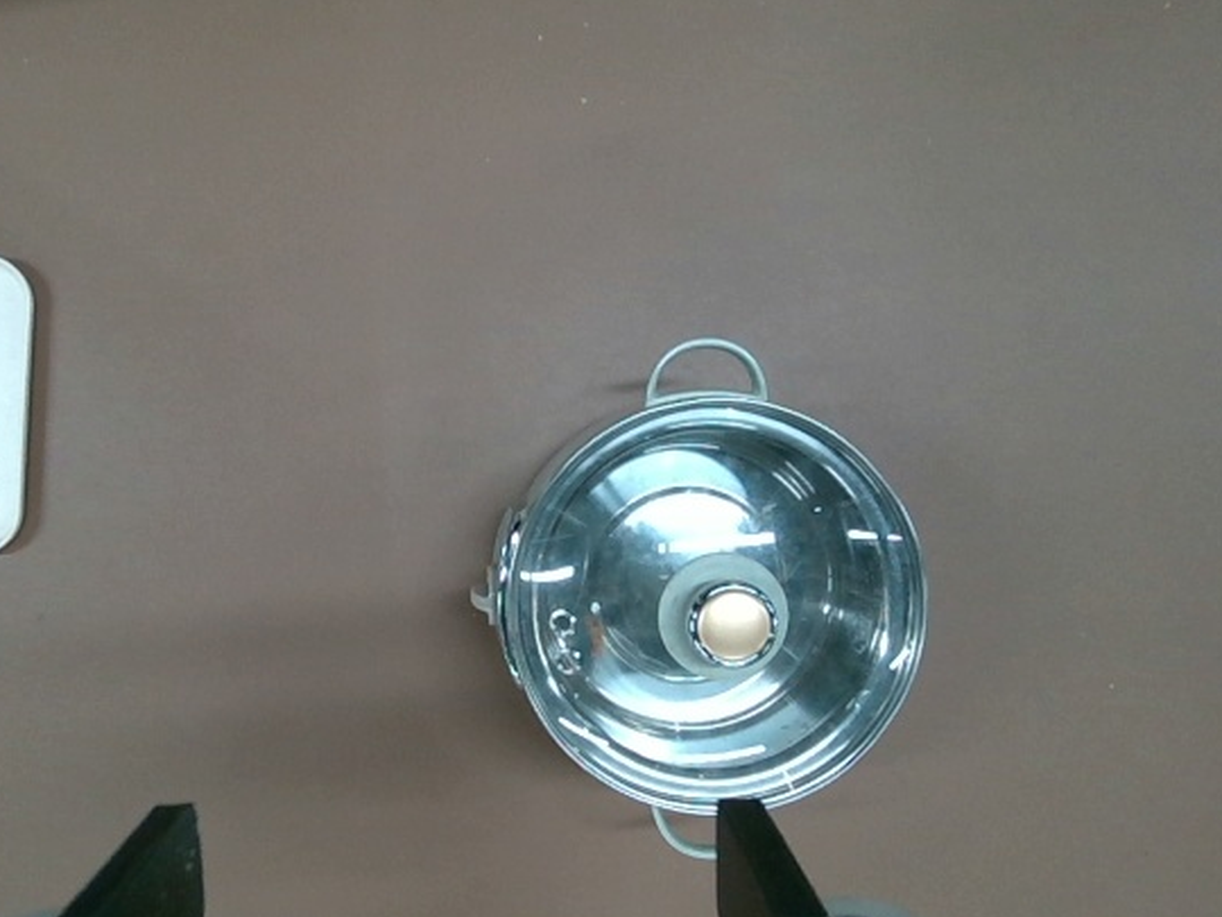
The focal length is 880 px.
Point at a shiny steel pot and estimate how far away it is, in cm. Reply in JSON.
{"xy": [711, 614], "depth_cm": 45.7}
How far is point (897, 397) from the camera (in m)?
0.626
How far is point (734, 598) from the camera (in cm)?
45.8
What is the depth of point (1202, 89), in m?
0.613
